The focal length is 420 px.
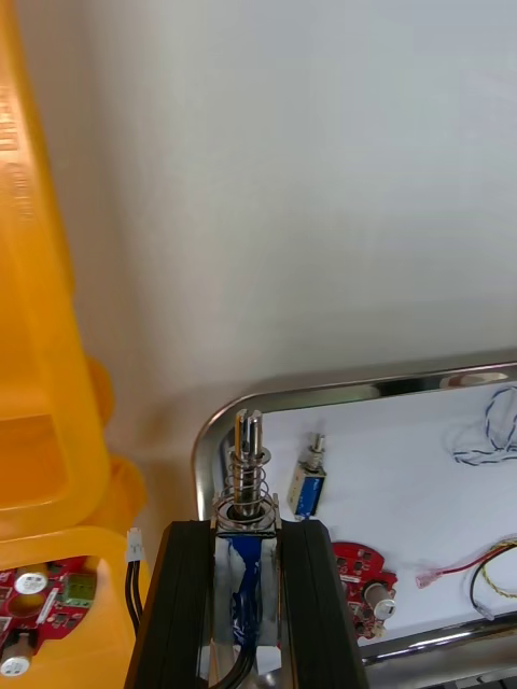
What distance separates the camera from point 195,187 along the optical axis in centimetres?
20.2

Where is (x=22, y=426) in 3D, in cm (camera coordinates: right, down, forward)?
(-11.6, 4.8, 21.5)

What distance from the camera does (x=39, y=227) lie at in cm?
13.4

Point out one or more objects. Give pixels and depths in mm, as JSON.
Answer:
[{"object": "metal tray", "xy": [323, 389], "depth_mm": 211}]

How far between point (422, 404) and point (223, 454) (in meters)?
0.127

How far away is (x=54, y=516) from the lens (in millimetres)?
165

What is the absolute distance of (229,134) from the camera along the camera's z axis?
19.8cm

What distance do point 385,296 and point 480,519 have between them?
186 millimetres

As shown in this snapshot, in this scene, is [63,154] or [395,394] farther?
[395,394]

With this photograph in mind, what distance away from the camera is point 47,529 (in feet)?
0.547

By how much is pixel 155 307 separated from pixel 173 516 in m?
0.131

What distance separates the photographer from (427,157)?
21.7 cm

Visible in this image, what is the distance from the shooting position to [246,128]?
7.79 inches

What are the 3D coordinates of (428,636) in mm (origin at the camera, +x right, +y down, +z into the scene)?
(138, 232, 321)

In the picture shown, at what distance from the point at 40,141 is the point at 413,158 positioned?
175 mm

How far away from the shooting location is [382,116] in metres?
0.207

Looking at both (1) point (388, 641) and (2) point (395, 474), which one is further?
(1) point (388, 641)

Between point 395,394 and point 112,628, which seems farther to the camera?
point 112,628
